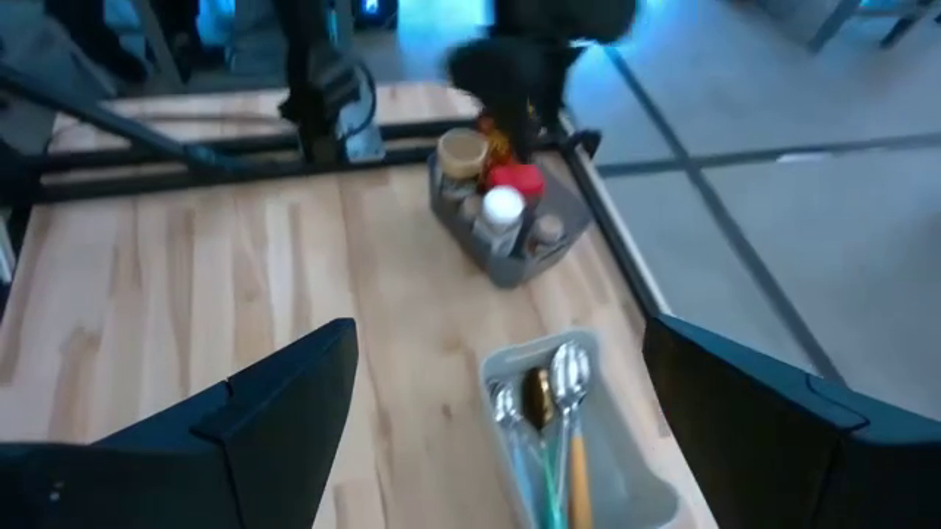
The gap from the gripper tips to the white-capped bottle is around 442 millimetres.
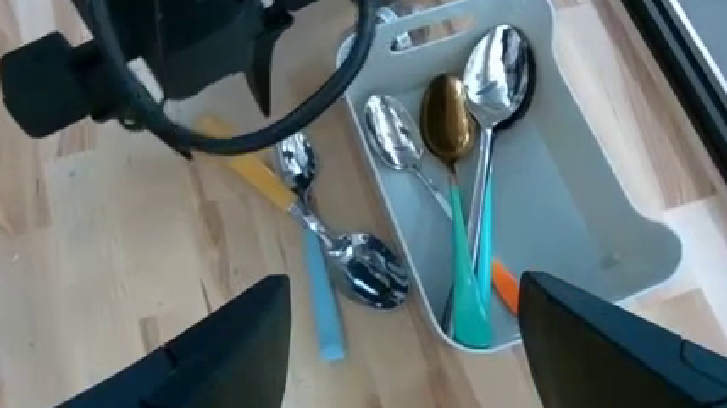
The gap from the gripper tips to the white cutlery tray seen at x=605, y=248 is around 279 millimetres.
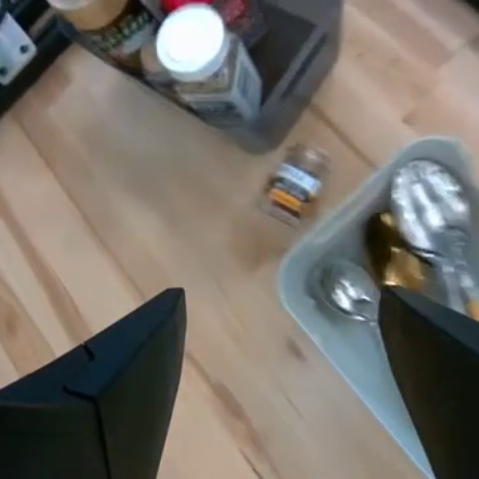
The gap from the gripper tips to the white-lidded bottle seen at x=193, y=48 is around 212 millimetres.
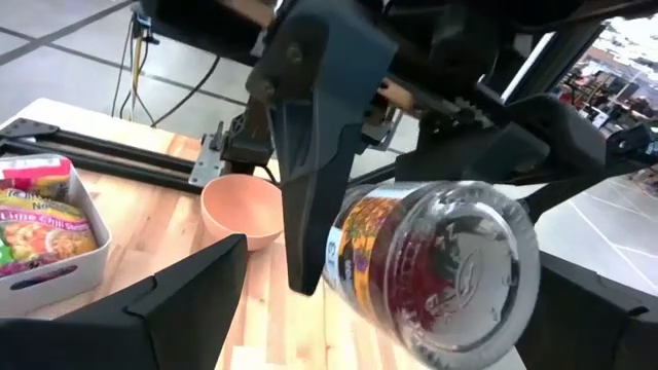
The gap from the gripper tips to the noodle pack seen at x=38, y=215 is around 432 millimetres.
